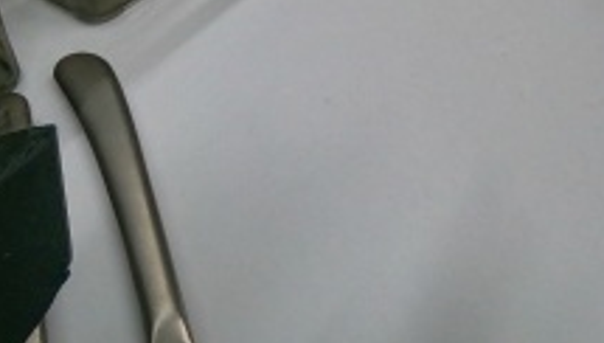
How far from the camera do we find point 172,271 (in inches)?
6.61

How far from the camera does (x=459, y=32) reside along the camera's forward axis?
234 millimetres

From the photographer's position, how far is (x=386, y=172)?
0.630 ft

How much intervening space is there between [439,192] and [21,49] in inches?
6.11

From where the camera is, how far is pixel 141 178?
18.2 cm

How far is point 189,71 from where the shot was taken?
0.215 meters

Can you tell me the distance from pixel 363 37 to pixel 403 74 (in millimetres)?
23

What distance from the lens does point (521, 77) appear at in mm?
220

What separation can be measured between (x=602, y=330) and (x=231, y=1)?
0.171 m

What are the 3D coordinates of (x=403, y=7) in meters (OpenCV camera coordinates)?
(0.041, -0.067, 0.242)

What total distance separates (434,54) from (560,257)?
88 mm

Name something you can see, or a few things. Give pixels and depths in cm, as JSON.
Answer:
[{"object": "knife", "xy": [141, 246], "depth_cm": 16.9}, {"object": "fork handle", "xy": [12, 113], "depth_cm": 19.6}]

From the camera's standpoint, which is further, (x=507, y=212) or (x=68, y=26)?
(x=68, y=26)

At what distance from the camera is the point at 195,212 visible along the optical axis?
18.0cm

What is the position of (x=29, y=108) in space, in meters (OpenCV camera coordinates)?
(-0.090, -0.021, 0.200)

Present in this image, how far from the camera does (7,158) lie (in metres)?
0.078

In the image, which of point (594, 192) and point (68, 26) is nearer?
point (594, 192)
